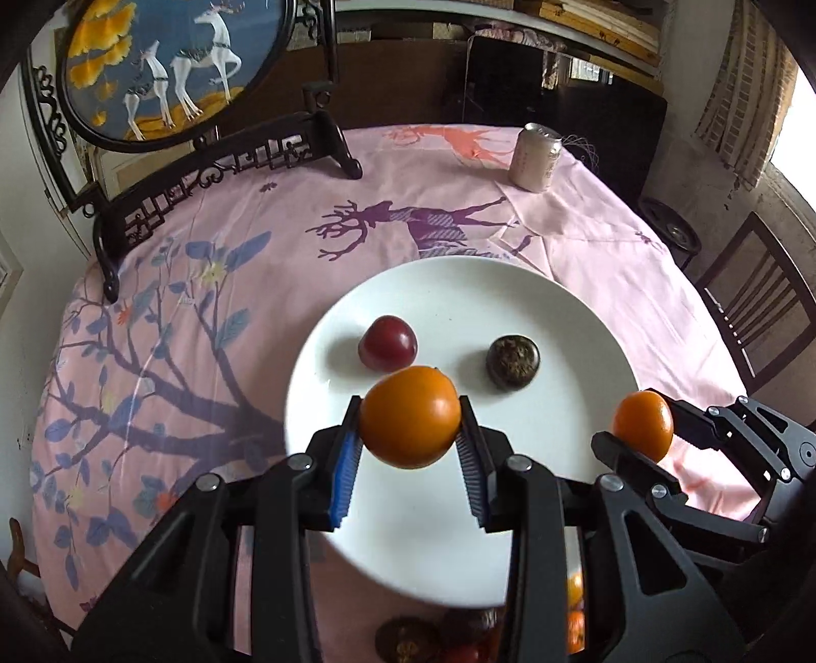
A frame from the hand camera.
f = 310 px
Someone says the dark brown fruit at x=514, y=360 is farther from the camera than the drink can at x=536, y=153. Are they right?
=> no
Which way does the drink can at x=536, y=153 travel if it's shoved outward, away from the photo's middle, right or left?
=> right
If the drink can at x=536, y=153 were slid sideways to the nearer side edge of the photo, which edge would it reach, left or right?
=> right
